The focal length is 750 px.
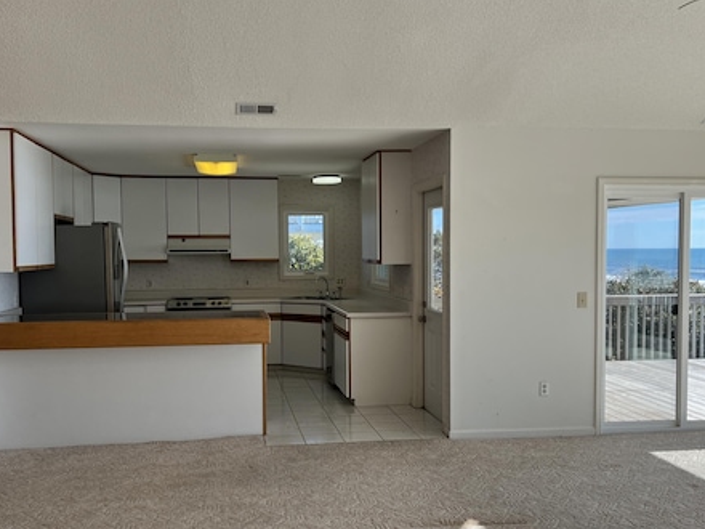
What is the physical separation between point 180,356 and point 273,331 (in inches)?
116

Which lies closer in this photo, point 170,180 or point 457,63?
point 457,63

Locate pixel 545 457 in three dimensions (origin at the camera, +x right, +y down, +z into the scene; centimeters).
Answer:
(131, 131, 507)

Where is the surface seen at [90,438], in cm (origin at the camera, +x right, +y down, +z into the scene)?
(-193, 128, 545)

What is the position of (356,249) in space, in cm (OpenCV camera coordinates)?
(5, -18, 922)

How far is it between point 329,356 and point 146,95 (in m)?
3.83

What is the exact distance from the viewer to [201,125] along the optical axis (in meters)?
5.21

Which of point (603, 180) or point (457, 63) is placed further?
point (603, 180)

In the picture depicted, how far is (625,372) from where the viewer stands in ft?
19.2

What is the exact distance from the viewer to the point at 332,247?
9181 mm

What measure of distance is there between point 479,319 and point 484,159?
118 cm

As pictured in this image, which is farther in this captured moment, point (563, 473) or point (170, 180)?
point (170, 180)

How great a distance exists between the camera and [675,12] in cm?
454

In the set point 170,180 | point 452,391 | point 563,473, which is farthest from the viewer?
point 170,180

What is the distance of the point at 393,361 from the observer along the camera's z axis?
6.66 metres

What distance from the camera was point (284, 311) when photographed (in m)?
8.52

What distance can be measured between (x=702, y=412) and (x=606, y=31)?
3.12 m

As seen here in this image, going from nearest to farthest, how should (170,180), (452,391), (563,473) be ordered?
(563,473) → (452,391) → (170,180)

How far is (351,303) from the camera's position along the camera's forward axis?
766cm

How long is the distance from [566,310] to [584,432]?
0.94 meters

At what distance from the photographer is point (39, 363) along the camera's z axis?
17.6 feet

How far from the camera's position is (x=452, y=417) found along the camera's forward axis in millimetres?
5540

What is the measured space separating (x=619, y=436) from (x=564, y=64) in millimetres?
2752
